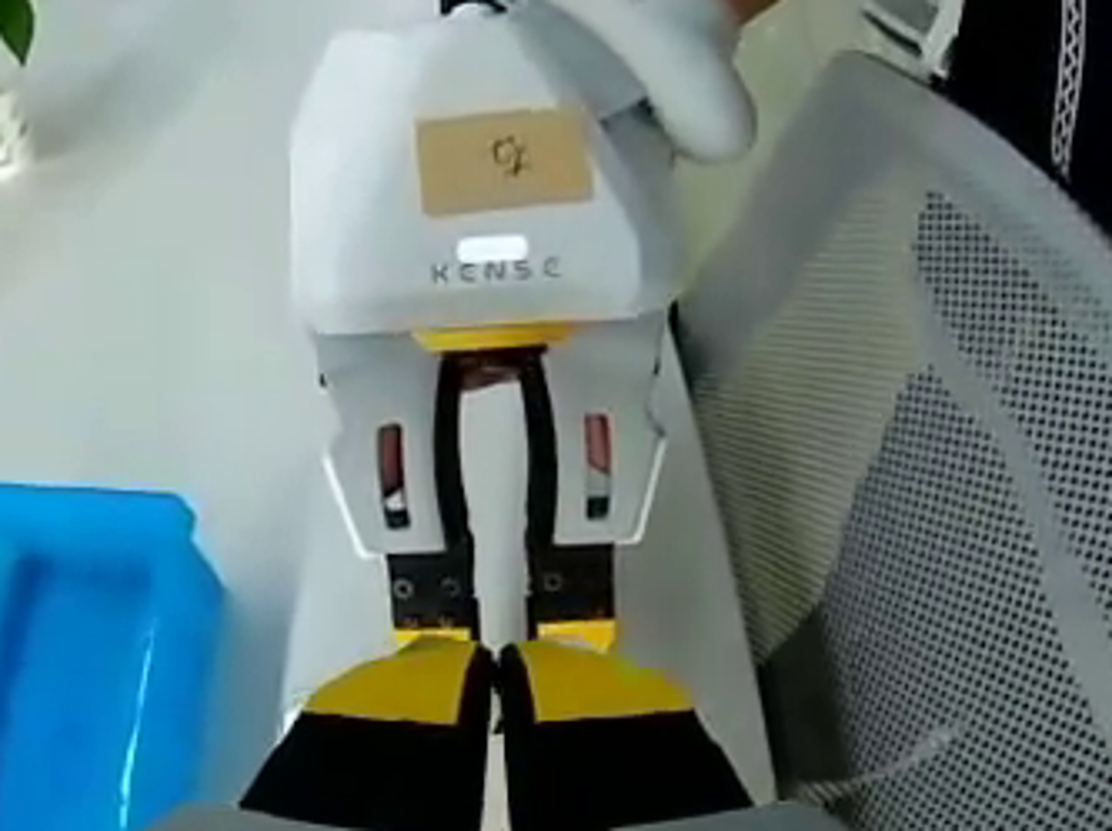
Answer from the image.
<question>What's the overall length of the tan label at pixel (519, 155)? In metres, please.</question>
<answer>0.024 metres.</answer>
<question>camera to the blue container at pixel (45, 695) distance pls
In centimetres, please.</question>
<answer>20.7 centimetres.</answer>
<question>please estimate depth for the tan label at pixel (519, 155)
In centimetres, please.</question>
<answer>10.0 centimetres.</answer>
